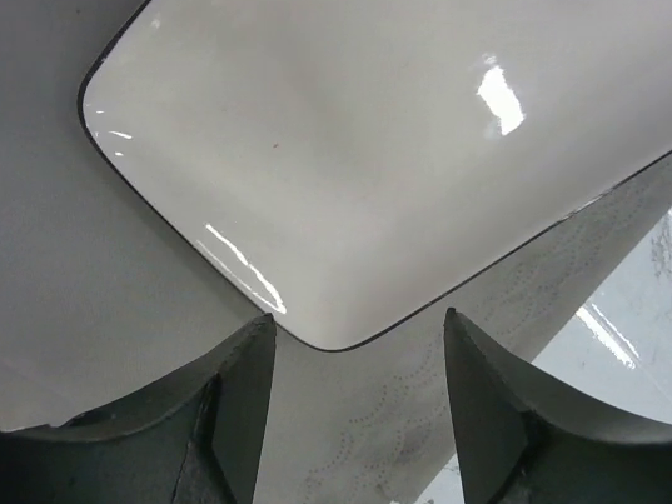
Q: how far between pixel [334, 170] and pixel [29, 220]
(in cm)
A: roughly 12.7 cm
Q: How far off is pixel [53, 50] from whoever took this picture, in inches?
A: About 7.5 in from the camera.
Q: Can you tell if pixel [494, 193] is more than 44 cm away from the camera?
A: No.
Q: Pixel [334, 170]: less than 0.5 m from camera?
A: Yes.
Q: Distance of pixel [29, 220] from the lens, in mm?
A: The camera is 207 mm from pixel [29, 220].
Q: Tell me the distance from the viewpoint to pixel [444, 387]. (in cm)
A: 28.4 cm.
